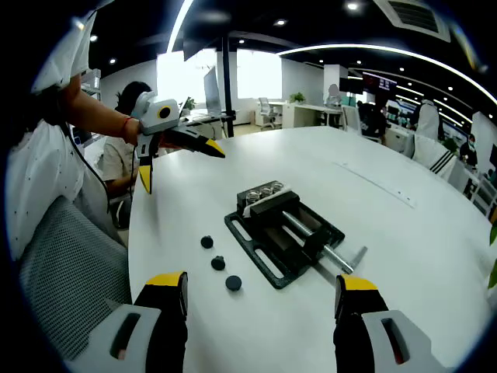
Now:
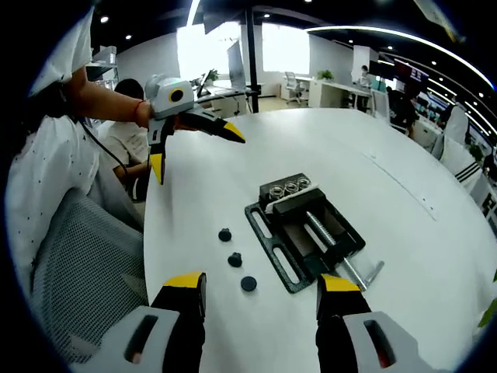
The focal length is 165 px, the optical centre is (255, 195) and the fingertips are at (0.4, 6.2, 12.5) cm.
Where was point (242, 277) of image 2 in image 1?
[227, 277]
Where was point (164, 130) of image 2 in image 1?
[151, 145]
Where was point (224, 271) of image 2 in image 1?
[207, 274]
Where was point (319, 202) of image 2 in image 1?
[293, 202]
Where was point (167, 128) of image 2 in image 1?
[154, 144]
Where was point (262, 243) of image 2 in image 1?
[243, 246]
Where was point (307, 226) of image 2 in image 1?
[285, 227]
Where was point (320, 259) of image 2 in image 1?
[301, 251]
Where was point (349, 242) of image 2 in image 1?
[325, 233]
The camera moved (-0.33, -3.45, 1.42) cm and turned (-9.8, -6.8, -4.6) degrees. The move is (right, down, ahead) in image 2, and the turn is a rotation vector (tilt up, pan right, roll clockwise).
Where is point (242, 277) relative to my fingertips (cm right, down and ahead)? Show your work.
Match in image 1: (227, 277)
Lens distortion: small
Corrected for the turn = (227, 277) rotated by (9.8, 6.8, 4.6) degrees = (243, 242)
Disparity in y = 242 - 277 = -35 px
Pixels from centre = 242 - 195 = 47 px
Depth = (focal length × move down - pixels from centre × move ahead) / disparity = (165 × (-3.45) - 47 × 1.42) / (-35) = (-569.25 - 66.74) / (-35) = -635.99 / (-35) = 18.2 cm
Right of the camera ≈ -1.6 cm
Down from the camera ≈ 9.8 cm
From the fingertips = (right, down, depth) - fingertips = (-1.6, 9.8, 18.2) - (0.4, 6.2, 12.5) = (-2.0, 3.6, 5.7) cm
Would the fingertips close on that exact spot? no
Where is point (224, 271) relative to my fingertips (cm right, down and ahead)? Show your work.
Match in image 1: (207, 274)
Lens distortion: large, but it mostly cancels out here
Corrected for the turn = (207, 274) rotated by (9.8, 6.8, 4.6) degrees = (225, 237)
Disparity in y = 237 - 271 = -34 px
Pixels from centre = 237 - 195 = 42 px
Depth = (focal length × move down - pixels from centre × move ahead) / disparity = (165 × (-3.45) - 42 × 1.42) / (-34) = (-569.25 - 59.64) / (-34) = -628.89 / (-34) = 18.5 cm
Right of the camera ≈ -3.9 cm
Down from the camera ≈ 9.3 cm
From the fingertips = (right, down, depth) - fingertips = (-3.9, 9.3, 18.5) - (0.4, 6.2, 12.5) = (-4.3, 3.1, 6.0) cm
Would the fingertips close on that exact spot? no
